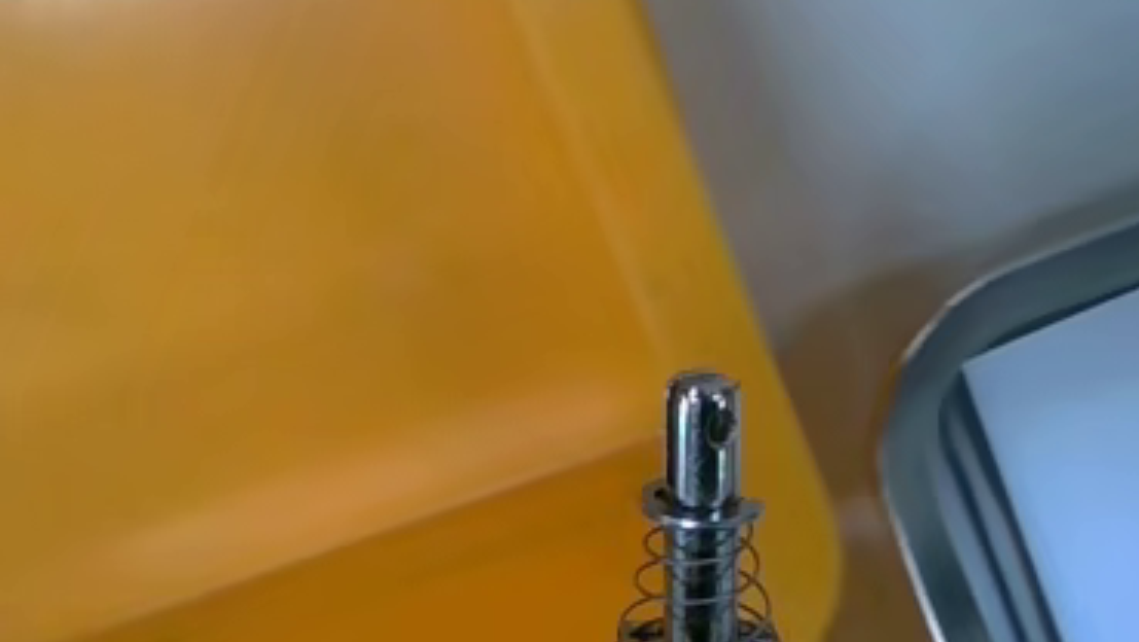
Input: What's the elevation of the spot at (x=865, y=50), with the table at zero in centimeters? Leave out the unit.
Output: 0.0
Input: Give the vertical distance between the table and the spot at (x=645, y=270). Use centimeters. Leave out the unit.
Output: 6.8
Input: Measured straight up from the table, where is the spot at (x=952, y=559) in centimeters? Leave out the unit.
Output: 2.3
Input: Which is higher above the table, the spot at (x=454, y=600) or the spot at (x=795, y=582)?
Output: spot at (x=795, y=582)
